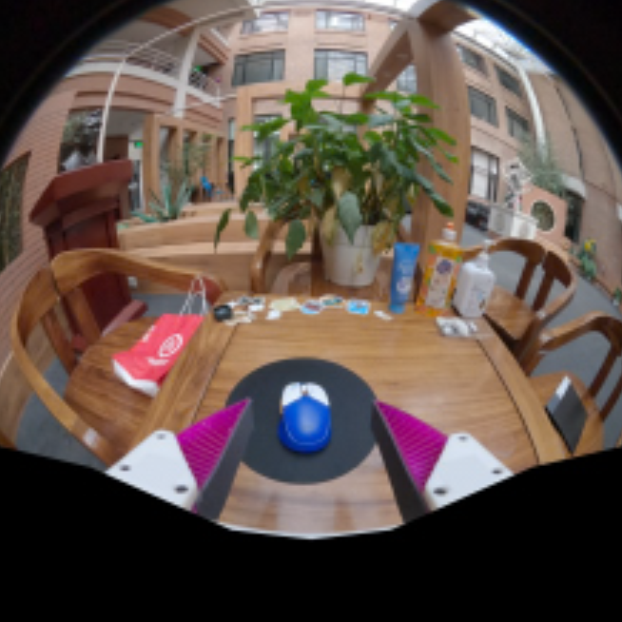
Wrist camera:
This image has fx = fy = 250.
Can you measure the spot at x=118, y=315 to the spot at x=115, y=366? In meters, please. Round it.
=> 1.09 m
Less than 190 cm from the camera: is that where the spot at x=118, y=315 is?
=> Yes
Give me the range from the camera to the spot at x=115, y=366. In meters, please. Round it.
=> 0.48 m
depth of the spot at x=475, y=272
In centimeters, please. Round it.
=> 49 cm
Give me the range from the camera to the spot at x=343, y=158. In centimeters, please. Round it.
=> 77 cm
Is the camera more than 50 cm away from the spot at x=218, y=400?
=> No
